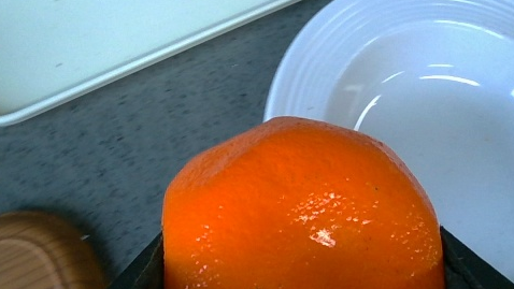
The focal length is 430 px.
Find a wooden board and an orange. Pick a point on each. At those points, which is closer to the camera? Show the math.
Wooden board: at (3, 286), depth ~ 18.3 cm
Orange: at (304, 271), depth ~ 8.2 cm
Depths: 8.2 < 18.3
Closer to the camera: orange
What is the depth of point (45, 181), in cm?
20.8
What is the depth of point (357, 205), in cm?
8.5
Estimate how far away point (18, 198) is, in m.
0.204
